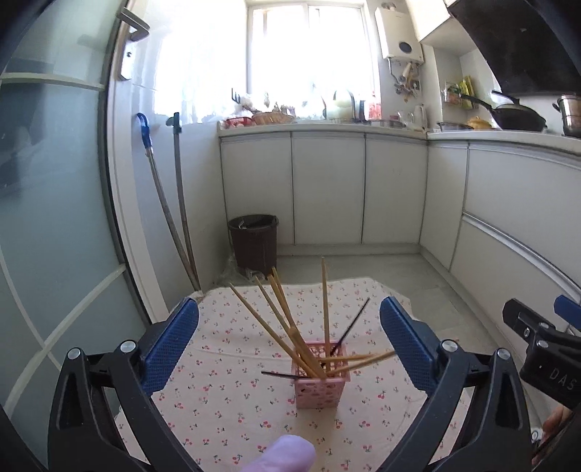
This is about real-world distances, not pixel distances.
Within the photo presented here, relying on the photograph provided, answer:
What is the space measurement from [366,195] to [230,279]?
2.799 ft

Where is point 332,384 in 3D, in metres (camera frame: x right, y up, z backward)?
(0.054, -0.194, -0.244)

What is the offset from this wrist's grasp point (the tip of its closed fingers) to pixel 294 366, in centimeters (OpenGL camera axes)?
(0.6, -13.9, -13.4)

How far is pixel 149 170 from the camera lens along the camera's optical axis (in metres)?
0.560

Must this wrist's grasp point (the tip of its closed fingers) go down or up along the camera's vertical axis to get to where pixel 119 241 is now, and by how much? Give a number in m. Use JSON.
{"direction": "up", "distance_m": 0.027}

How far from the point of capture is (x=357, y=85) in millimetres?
1471

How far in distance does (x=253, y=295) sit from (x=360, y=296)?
0.283 metres

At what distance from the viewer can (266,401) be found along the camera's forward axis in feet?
0.964

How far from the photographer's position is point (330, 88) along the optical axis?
4.972 ft

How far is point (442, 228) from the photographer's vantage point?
3.258 feet

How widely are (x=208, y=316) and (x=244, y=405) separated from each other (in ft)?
0.863

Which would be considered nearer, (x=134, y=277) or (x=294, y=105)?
(x=134, y=277)

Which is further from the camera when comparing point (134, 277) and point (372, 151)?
point (372, 151)

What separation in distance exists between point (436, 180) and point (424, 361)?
126.3cm

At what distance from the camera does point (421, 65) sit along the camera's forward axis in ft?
3.859

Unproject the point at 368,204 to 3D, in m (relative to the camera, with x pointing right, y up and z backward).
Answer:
(0.443, 0.186, -1.208)

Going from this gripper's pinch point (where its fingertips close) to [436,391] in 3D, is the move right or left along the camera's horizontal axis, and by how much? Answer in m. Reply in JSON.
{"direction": "right", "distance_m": 0.043}

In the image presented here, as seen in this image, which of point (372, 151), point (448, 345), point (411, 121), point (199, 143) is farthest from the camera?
point (411, 121)

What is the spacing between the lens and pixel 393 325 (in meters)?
0.090

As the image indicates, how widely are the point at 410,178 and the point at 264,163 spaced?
0.834 m

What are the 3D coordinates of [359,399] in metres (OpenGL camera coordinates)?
(0.114, -0.268, -0.284)

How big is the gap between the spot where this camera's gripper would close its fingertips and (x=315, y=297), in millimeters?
449

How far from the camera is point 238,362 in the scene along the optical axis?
0.375 meters

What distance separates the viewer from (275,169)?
1172 millimetres

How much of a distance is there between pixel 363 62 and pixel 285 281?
6.014 feet

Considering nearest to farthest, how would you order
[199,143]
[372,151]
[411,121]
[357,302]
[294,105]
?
[357,302] < [199,143] < [372,151] < [411,121] < [294,105]

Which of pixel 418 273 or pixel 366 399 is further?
pixel 418 273
